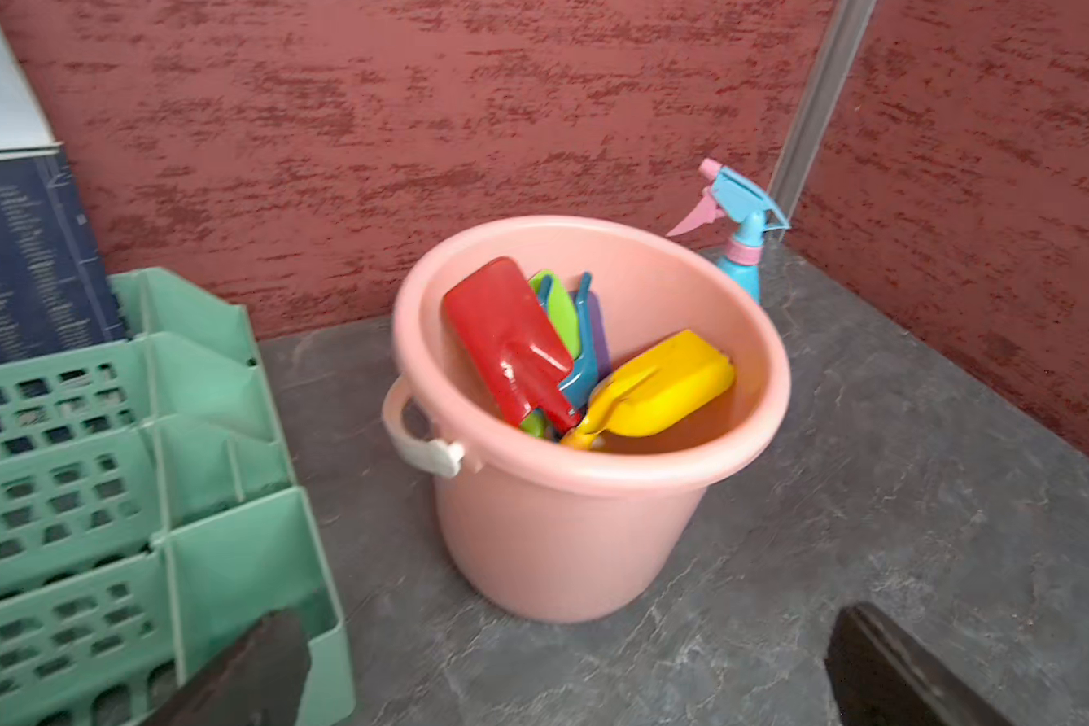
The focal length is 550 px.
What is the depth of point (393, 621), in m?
0.343
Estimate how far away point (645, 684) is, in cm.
33.7
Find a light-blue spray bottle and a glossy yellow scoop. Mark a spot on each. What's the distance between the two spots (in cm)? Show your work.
Light-blue spray bottle: pixel (733, 198), depth ≈ 46.0 cm
Glossy yellow scoop: pixel (680, 375), depth ≈ 33.9 cm
Gap in the image plane ≈ 14.5 cm
Depth gap = 46.0 - 33.9 = 12.1 cm
Distance = √(gap in the image plane² + depth gap²) = √(14.5² + 12.1²) = 18.9 cm
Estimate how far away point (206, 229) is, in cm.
46.1
